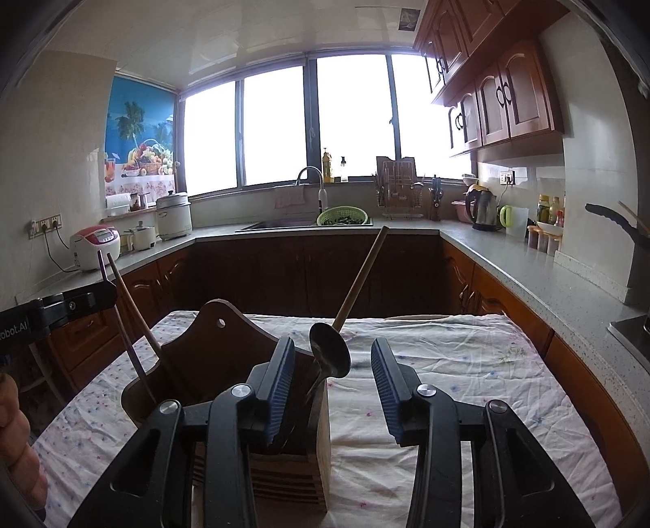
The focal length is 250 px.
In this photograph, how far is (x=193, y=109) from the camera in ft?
5.819

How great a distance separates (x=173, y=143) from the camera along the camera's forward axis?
1.805 m

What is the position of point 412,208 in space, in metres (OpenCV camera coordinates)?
(0.532, -0.455, 1.518)

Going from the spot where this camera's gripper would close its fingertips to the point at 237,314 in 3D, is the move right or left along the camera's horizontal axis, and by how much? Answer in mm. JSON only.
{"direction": "left", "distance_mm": 63}

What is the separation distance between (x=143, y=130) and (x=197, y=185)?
81.3 centimetres

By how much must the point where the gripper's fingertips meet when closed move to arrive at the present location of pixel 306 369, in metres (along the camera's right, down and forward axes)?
(-0.017, 0.024, 0.031)

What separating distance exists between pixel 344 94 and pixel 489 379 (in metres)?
2.138

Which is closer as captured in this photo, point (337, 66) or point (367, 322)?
point (367, 322)

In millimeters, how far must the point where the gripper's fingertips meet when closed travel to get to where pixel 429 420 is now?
73

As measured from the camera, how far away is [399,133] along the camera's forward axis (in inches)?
66.03

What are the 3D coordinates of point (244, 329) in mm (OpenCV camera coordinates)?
(-57, 34, 159)

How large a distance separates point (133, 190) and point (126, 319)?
123.6 centimetres

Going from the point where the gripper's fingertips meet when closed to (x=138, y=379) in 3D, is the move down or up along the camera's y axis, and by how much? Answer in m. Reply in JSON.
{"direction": "down", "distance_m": 0.041}

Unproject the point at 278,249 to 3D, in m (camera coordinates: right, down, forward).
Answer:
(-0.282, -0.157, 1.339)

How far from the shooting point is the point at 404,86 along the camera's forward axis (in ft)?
5.030

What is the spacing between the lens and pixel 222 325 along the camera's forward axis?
0.162m

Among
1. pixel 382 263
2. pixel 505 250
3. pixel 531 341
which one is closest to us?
pixel 531 341

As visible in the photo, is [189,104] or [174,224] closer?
[174,224]

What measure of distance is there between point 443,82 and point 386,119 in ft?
2.164

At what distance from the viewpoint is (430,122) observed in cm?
160.7

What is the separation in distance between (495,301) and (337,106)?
6.113ft

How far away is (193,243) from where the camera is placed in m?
1.373

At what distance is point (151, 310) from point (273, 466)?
4.209 feet

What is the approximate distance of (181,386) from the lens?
0.167 metres

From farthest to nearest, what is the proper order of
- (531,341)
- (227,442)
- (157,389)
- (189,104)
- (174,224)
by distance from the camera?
(189,104), (174,224), (531,341), (157,389), (227,442)

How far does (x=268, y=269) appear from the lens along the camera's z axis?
138.9cm

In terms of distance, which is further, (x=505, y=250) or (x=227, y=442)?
(x=505, y=250)
